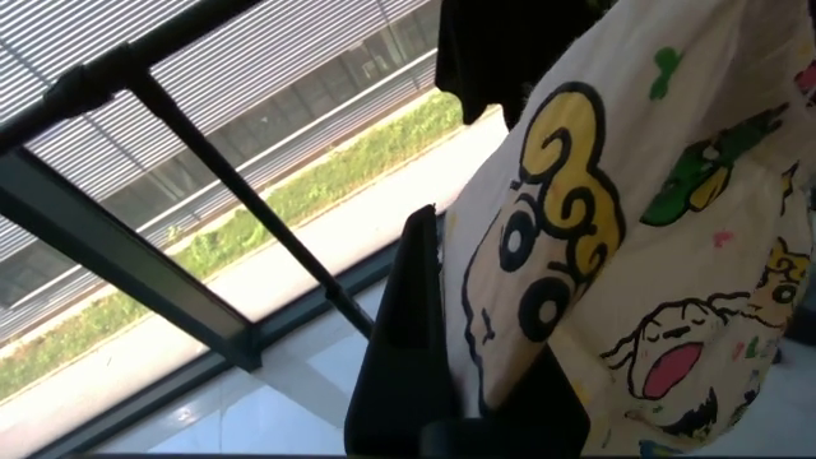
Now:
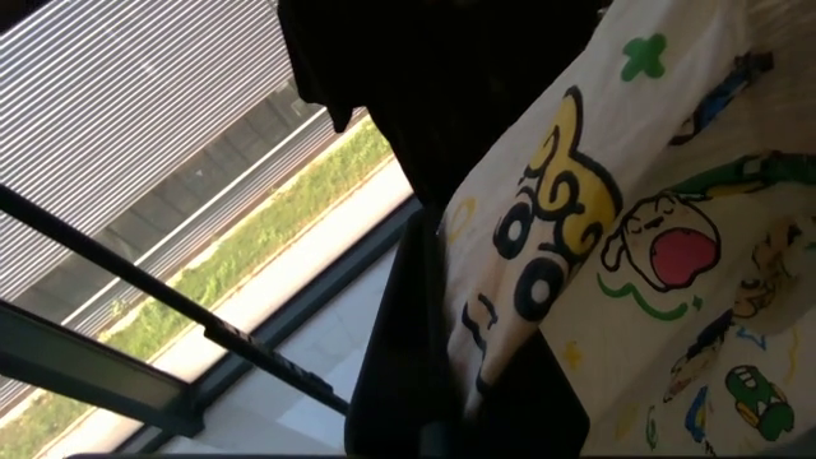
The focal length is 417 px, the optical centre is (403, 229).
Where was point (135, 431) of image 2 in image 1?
[201, 355]
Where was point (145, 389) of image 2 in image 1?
[217, 320]
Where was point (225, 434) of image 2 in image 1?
[278, 376]
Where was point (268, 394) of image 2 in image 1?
[319, 350]
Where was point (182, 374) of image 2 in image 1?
[248, 313]
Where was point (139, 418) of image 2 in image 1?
[209, 345]
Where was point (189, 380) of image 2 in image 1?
[253, 320]
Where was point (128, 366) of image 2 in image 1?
[204, 296]
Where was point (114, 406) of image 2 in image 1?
[190, 330]
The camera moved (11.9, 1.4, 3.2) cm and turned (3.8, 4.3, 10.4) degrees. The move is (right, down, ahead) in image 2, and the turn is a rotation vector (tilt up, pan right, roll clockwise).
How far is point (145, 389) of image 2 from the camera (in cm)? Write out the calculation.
Match in image 1: (217, 320)
Lens distortion: small
Without the rotation = (217, 320) rotated by (-3.8, -4.3, -10.4) degrees = (198, 390)
Disparity in x = 198 - 145 = 53 px
Pixels from centre = 198 - 403 = -205 px
Depth = (focal length × move right - pixels from centre × move ahead) / disparity = (417 × 11.9 - (-205) × 3.2) / 53 = (4962.3 - (-656)) / 53 = 5618.3 / 53 = 106.0 cm
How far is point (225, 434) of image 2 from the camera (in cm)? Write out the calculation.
Match in image 1: (278, 376)
Lens distortion: small
Without the rotation = (278, 376) rotated by (-3.8, -4.3, -10.4) degrees = (272, 436)
Disparity in x = 272 - 225 = 47 px
Pixels from centre = 272 - 403 = -131 px
Depth = (focal length × move right - pixels from centre × move ahead) / disparity = (417 × 11.9 - (-131) × 3.2) / 47 = (4962.3 - (-419.2)) / 47 = 5381.5 / 47 = 114.5 cm
